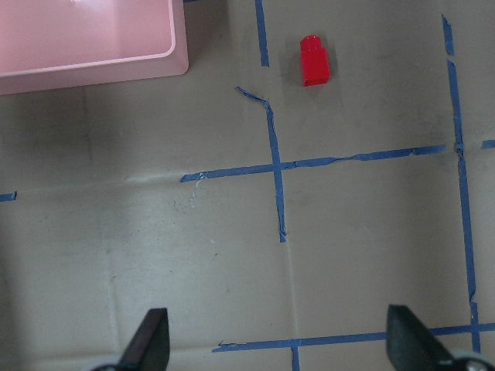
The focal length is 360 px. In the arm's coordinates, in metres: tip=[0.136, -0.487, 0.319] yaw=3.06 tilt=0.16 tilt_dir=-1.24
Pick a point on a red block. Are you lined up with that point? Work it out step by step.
Red block: at (315, 62)
Spot straight below the gripper: (275, 236)
Gap right in the image ~ 0.055 m
Gap up in the image ~ 0.218 m
Image right, in the arm's axes = (cos(yaw), sin(yaw)) = (cos(3.06), sin(3.06)) = (-0.997, 0.082)
Image up, in the arm's axes = (-sin(yaw), cos(yaw)) = (-0.082, -0.997)
Move = gap right * image right + gap up * image up = 0.055 * (-0.997, 0.082) + 0.218 * (-0.082, -0.997) = (-0.073, -0.213) m
Goal = tip + move = (0.136, -0.487) + (-0.073, -0.213) = (0.063, -0.700) m
Length of the move = sqrt((-0.073)**2 + (-0.213)**2) = 0.225 m
Lined up (within 0.02 m)? 0.225 >= 0.02, so no
